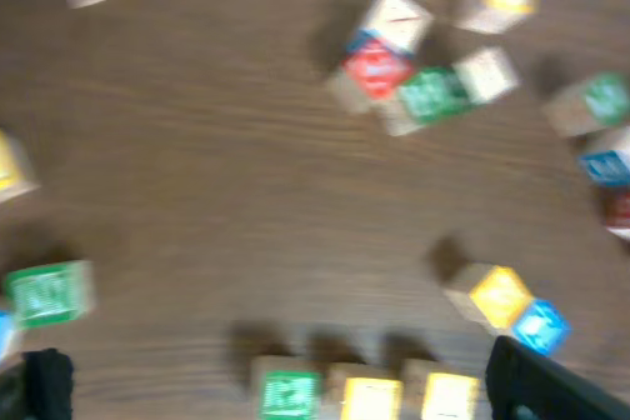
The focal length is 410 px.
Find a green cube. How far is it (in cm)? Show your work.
Pixel: (50, 289)
Opposite edges: (12, 301), (91, 287)
Apparent size = sqrt((91 - 12)**2 + (301 - 287)**2) = 80 px
True size ~ 4.3 cm
Depth = focal length * true size / apparent size = 410 * 4.3 / 80 = 22.0 cm
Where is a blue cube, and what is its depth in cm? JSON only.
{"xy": [539, 329], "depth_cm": 26.9}
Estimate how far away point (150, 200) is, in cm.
25.2
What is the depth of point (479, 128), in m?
0.299
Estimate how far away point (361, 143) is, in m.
0.281
